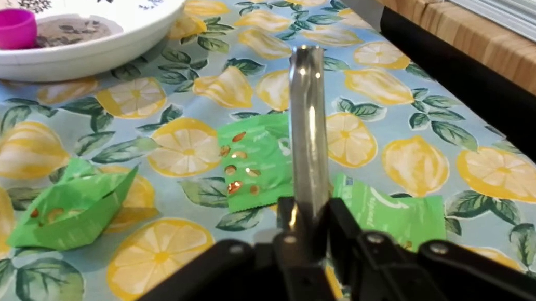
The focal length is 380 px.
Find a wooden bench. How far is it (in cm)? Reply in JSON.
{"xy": [486, 46], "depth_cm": 43.4}
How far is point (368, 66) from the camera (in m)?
0.494
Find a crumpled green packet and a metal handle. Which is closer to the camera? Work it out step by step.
Crumpled green packet: pixel (71, 207), depth ~ 28.5 cm
Metal handle: pixel (307, 132), depth ~ 16.2 cm
Comparison: 16.2 < 28.5
Answer: metal handle
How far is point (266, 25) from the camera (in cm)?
57.1
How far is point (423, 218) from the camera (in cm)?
30.3
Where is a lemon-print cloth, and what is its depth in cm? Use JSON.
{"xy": [325, 36], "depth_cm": 55.3}
